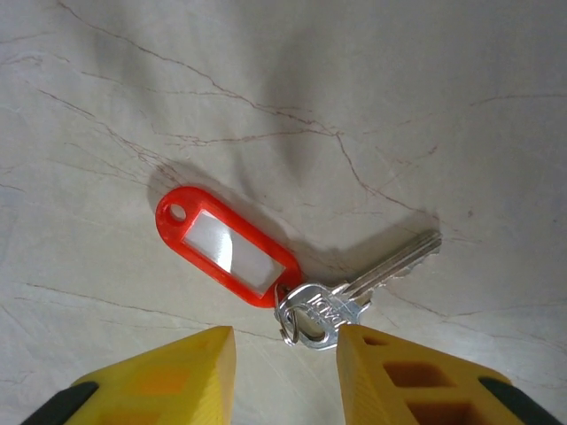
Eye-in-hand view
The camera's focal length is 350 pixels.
how far ahead of the gripper tips is the key at (331, 307) along its axis
[cm]
Answer: 1.6 centimeters
Fingertips: closer than 6 centimeters to the red plastic tag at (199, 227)?
1. No
2. Yes
Answer: 2. Yes
Horizontal alignment with the key at (331, 307) requires moving which way, left or right?
1. right
2. left
Answer: 1. right
